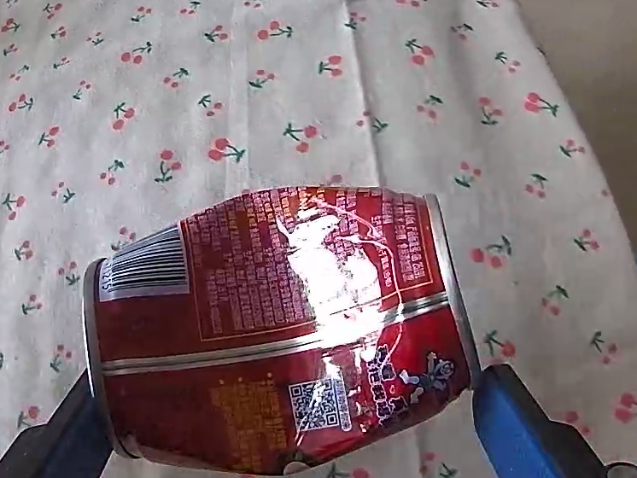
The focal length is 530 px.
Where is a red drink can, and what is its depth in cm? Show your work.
Location: (280, 334)
Edges: (239, 195), (310, 467)
Size in pixels = sqrt((310 - 239)^2 + (467 - 195)^2) = 281 px
Physical size: about 6.0 cm
Distance from the camera = focal length * physical size / size in pixels = 530 * 6.0 / 281 = 11.3 cm
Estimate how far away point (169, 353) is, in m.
0.10
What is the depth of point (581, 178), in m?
0.22
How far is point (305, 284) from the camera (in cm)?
10.7
